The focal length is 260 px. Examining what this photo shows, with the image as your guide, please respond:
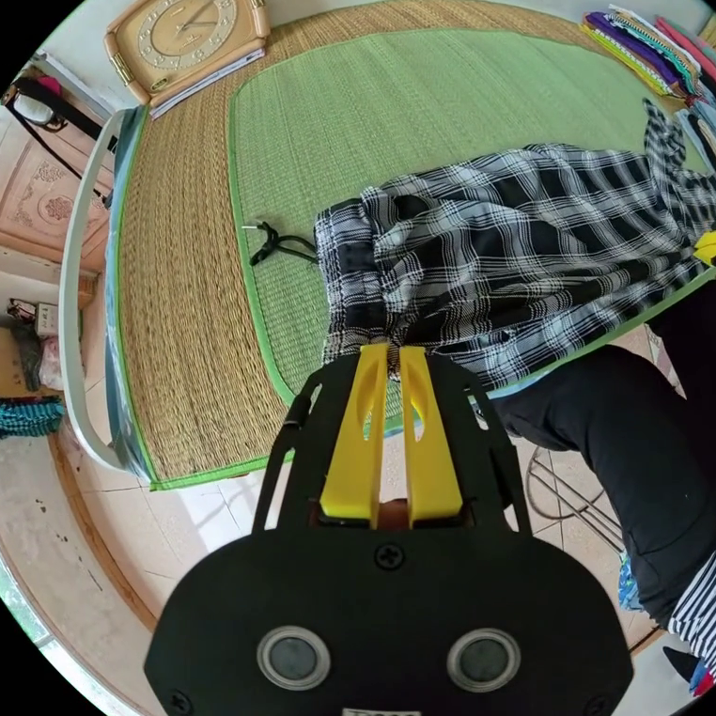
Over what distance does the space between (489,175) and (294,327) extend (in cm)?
27.4

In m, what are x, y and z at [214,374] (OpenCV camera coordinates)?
(-0.164, 0.018, 0.280)

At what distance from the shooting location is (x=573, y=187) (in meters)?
0.215

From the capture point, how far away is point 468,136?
0.803ft

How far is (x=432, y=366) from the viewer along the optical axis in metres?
0.104

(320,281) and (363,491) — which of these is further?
(320,281)

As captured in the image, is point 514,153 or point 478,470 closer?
point 478,470

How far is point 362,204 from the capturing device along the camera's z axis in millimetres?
238

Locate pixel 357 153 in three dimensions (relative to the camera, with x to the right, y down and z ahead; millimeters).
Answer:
(-7, -247, 266)

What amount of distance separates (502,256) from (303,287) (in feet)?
0.666

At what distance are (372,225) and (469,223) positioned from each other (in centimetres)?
9.9

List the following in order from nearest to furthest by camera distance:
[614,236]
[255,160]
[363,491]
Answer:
[363,491] → [614,236] → [255,160]

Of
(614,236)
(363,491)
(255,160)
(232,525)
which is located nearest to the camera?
(363,491)

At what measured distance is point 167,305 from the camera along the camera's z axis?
0.296 meters

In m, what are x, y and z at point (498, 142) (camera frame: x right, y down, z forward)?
(0.169, -0.277, 0.237)

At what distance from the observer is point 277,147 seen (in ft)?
0.929

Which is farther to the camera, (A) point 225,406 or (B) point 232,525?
(B) point 232,525

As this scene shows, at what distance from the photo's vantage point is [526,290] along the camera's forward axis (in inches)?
8.39

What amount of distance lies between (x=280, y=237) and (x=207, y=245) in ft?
0.358

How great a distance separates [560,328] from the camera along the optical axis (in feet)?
0.707

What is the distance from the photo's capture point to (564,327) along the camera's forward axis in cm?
21.4

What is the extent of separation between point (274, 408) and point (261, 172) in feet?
0.961

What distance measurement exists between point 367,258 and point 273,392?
0.531 ft
